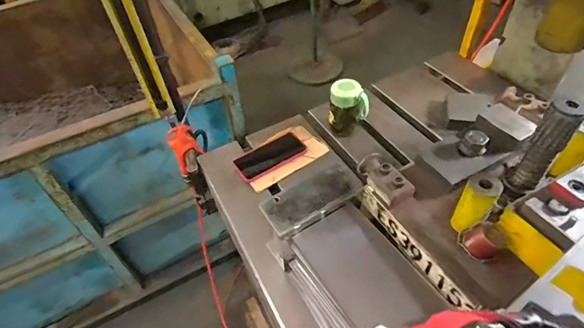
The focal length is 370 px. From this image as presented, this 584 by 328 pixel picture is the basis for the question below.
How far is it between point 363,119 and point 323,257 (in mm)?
384

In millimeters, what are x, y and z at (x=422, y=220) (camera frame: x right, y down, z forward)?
(206, 90, 602)

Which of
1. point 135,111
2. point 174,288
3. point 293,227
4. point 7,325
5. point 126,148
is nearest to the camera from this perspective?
point 293,227

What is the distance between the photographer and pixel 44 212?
42.44 inches

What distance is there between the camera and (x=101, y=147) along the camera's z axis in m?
1.014

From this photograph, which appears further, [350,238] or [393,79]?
[393,79]

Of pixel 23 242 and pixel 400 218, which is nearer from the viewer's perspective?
pixel 400 218

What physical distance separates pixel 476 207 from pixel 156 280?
143.8cm

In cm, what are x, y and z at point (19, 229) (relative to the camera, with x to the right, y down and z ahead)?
(-84.0, 20.3, 108.5)

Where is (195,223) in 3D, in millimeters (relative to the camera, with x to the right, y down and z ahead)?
(-393, 242, 1467)

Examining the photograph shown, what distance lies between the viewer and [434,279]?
536 millimetres

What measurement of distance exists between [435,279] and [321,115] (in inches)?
19.46

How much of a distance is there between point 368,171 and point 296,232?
0.507 ft

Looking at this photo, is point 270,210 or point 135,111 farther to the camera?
point 135,111

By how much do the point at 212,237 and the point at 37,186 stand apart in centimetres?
77.6

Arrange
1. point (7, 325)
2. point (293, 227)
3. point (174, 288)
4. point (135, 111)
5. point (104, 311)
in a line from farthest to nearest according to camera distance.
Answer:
point (174, 288) > point (104, 311) > point (7, 325) > point (135, 111) > point (293, 227)

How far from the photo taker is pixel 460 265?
0.538 metres

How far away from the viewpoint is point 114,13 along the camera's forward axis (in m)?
0.655

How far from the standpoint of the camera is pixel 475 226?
0.515m

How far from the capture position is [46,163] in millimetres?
970

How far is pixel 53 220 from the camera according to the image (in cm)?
111.3

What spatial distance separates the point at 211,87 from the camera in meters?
1.049

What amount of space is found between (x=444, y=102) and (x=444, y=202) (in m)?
0.425
